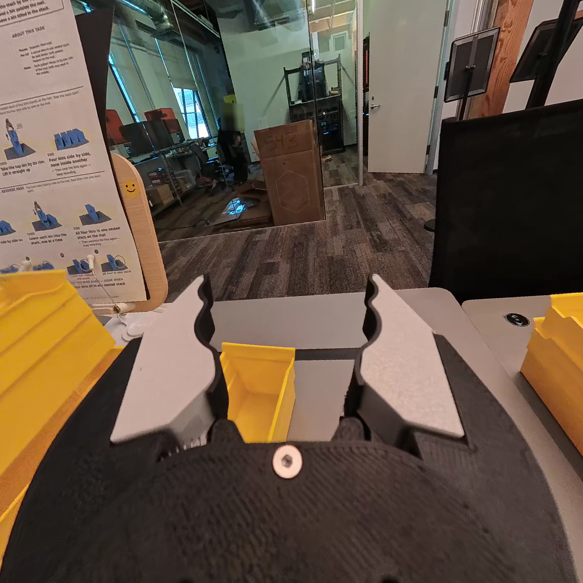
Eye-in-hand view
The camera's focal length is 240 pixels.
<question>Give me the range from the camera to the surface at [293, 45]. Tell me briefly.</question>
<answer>Roughly 15.8 ft from the viewpoint.</answer>
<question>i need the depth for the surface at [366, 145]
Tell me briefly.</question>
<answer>About 14.1 ft from the camera.</answer>
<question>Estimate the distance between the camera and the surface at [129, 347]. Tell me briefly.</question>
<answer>I'd say 0.3 ft.</answer>
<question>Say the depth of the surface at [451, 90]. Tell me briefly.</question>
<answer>5.4 ft or so.</answer>
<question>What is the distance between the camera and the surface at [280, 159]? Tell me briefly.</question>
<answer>Approximately 7.9 ft.</answer>
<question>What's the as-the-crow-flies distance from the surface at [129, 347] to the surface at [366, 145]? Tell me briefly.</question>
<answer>16.8 ft or so.</answer>
